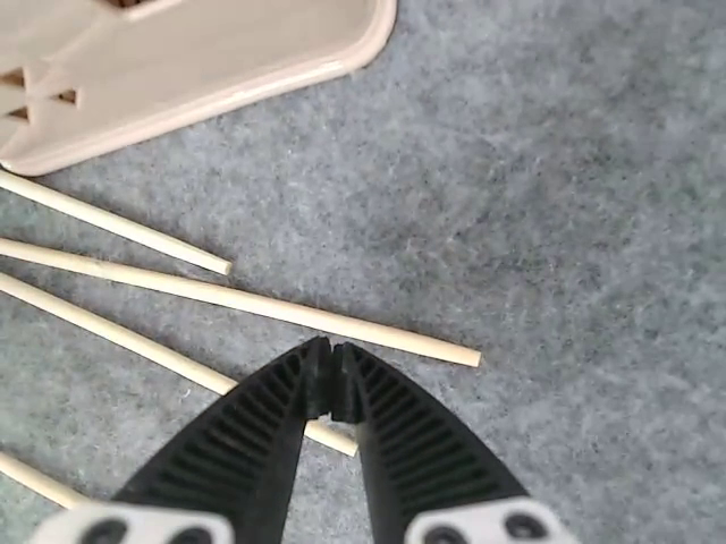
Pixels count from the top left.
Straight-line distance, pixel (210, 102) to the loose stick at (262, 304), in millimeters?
62 mm

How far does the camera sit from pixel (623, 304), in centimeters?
13.5 cm

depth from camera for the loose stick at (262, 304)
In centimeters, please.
15.5 cm

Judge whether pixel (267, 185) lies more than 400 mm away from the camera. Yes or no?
No

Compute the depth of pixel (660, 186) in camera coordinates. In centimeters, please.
13.2 cm

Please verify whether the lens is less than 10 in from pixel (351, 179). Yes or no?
Yes

